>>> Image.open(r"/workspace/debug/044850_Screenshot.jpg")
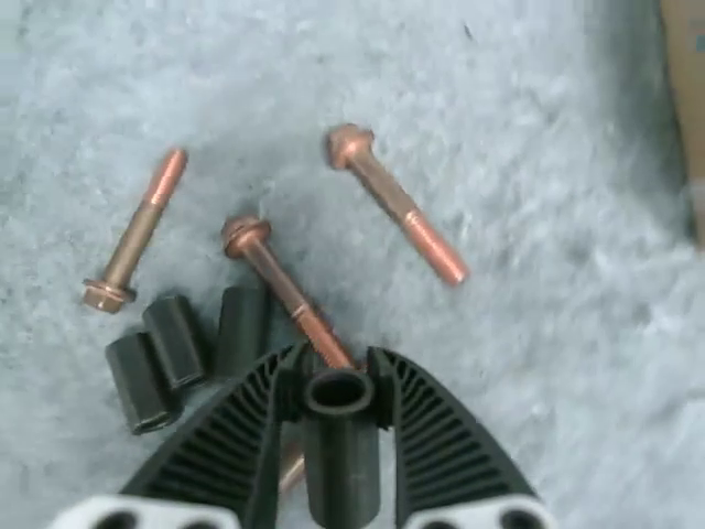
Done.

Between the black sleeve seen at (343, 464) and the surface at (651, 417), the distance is 9.9 cm.
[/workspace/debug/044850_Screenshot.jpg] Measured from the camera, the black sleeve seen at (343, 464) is 11.7 cm away.
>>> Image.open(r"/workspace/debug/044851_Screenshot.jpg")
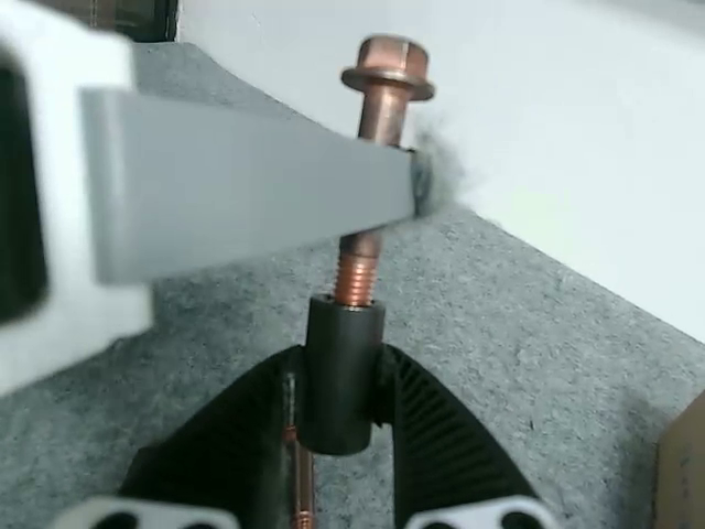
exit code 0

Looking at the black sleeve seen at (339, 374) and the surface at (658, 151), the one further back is the surface at (658, 151).
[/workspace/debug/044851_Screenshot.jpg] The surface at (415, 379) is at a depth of 11.7 cm.
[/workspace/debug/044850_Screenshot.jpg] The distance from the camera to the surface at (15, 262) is 22.3 cm.
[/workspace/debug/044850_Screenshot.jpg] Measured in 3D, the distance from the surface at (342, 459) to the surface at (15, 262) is 19.0 cm.
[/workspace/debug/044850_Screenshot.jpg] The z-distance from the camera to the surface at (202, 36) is 23.8 cm.
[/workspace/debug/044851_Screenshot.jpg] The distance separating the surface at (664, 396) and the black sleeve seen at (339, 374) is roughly 31.9 cm.
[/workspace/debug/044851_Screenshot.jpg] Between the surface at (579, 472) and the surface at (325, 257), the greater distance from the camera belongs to the surface at (325, 257).
